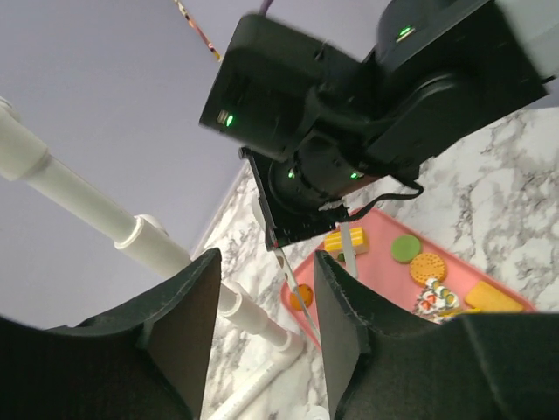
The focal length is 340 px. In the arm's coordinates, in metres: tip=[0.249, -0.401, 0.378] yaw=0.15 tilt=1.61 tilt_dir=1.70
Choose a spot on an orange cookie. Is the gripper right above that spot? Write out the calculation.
Orange cookie: pixel (428, 266)
Spot straight below the gripper: (432, 418)
Error right in the picture ≈ 0.049 m
Error up in the picture ≈ 0.175 m
Picture right, in the arm's axes = (cos(yaw), sin(yaw)) = (cos(0.15), sin(0.15)) = (0.989, 0.149)
Picture up, in the arm's axes = (-sin(yaw), cos(yaw)) = (-0.149, 0.989)
Move = error right · picture right + error up · picture up = 0.049 · (0.989, 0.149) + 0.175 · (-0.149, 0.989) = (0.022, 0.180) m
Goal = tip + move = (0.249, -0.401) + (0.022, 0.180) = (0.271, -0.221) m
Distance to move = √(0.022² + 0.180²) = 0.181 m
Lined up (within 0.02 m)? 0.181 ≥ 0.02, so no
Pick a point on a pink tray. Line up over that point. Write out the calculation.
Pink tray: pixel (385, 276)
Spot straight below the gripper: (432, 418)
Error right in the picture ≈ -0.012 m
Error up in the picture ≈ 0.184 m
Picture right, in the arm's axes = (cos(yaw), sin(yaw)) = (cos(0.15), sin(0.15)) = (0.989, 0.149)
Picture up, in the arm's axes = (-sin(yaw), cos(yaw)) = (-0.149, 0.989)
Move = error right · picture right + error up · picture up = -0.012 · (0.989, 0.149) + 0.184 · (-0.149, 0.989) = (-0.039, 0.180) m
Goal = tip + move = (0.249, -0.401) + (-0.039, 0.180) = (0.210, -0.221) m
Distance to move = √((-0.039)² + 0.180²) = 0.184 m
Lined up already (within 0.02 m)? 0.184 ≥ 0.02, so no
